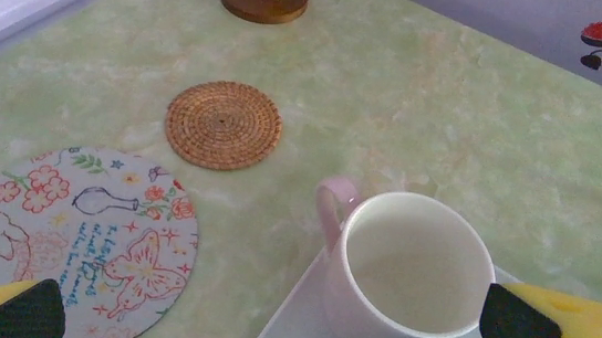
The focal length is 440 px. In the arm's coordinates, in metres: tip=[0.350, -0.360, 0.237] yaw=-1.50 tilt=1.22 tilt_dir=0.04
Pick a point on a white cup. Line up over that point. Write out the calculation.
White cup: pixel (410, 274)
Where the gripper would land: below the image
Gap right in the image ≈ 0.107 m
Gap up in the image ≈ 0.084 m
Image right, in the arm's axes = (cos(yaw), sin(yaw)) = (cos(-1.50), sin(-1.50)) = (0.071, -0.997)
Image up, in the arm's axes = (-sin(yaw), cos(yaw)) = (0.997, 0.071)
Move = gap right × image right + gap up × image up = 0.107 × (0.071, -0.997) + 0.084 × (0.997, 0.071) = (0.091, -0.101) m
Goal = tip + move = (0.350, -0.360) + (0.091, -0.101) = (0.441, -0.461) m
Distance to move = √(0.091² + (-0.101)²) = 0.136 m
Lined up to begin with (within 0.02 m)? 0.136 ≥ 0.02, so no
